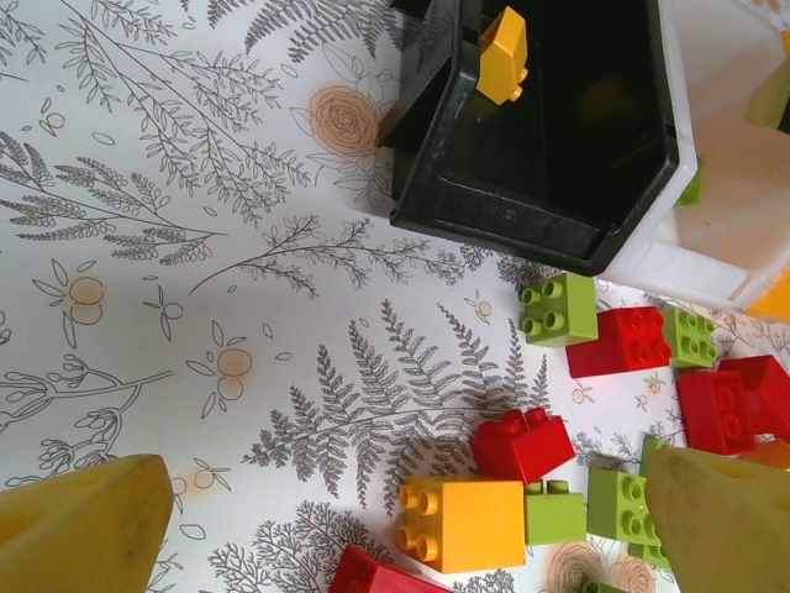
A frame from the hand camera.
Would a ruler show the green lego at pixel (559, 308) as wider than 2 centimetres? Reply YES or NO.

YES

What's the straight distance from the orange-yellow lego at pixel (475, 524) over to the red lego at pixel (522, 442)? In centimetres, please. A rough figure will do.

4

